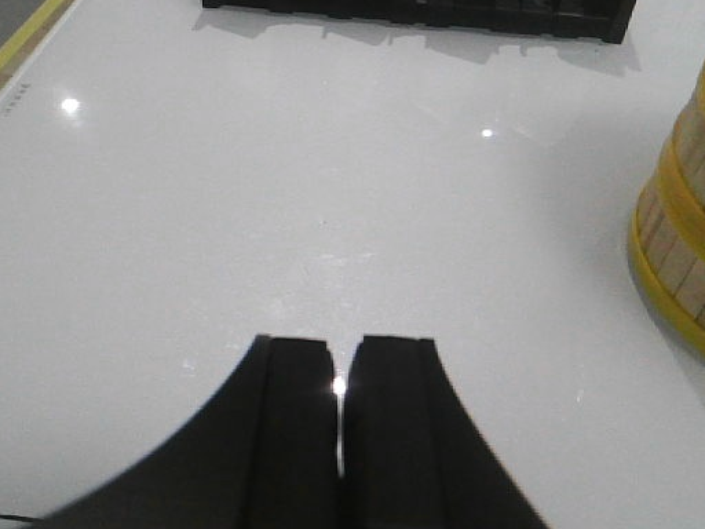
distance from camera to the spot at pixel x=347, y=14?
A: 638 millimetres
B: 326 millimetres
C: 166 millimetres
D: 1251 millimetres
A
How far into the scene is the spot at pixel x=691, y=131, counting from the camera?
A: 375 millimetres
B: 849 millimetres
C: 564 millimetres
A
Need to know if the spot at pixel x=127, y=459 is further from the camera than the spot at pixel x=559, y=301.
A: No
B: Yes
A
Depth comparison between the spot at pixel x=29, y=124 and the spot at pixel x=588, y=254: which is farther?
A: the spot at pixel x=588, y=254
B: the spot at pixel x=29, y=124
B
Could you estimate how far the spot at pixel x=226, y=212 is from the camera?
A: 460 millimetres
B: 828 millimetres
A
how far apart the spot at pixel x=588, y=254 and the spot at pixel x=559, y=301
A: 49 millimetres
B: 24 millimetres
A
how far apart the spot at pixel x=127, y=459 and the spot at pixel x=691, y=131
A: 345 millimetres
B: 1257 millimetres
C: 181 millimetres
D: 659 millimetres
A
